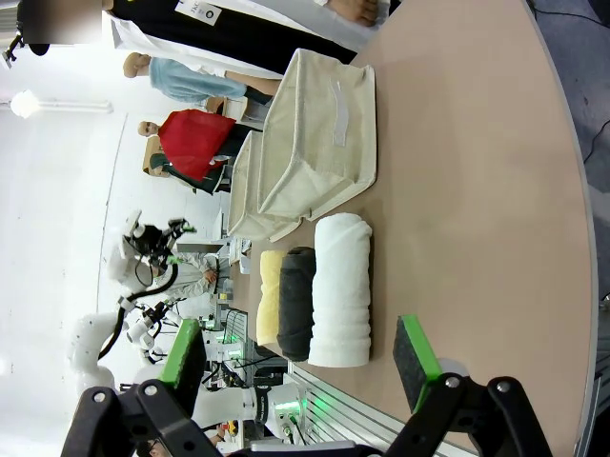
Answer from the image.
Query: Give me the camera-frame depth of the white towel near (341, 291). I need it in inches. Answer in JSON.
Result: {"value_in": 17.5}
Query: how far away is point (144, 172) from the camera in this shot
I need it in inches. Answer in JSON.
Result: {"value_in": 175.2}
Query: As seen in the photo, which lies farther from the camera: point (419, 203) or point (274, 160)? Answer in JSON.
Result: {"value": "point (274, 160)"}
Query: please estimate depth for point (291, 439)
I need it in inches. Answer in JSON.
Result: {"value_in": 38.7}
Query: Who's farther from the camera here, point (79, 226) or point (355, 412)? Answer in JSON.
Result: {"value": "point (79, 226)"}
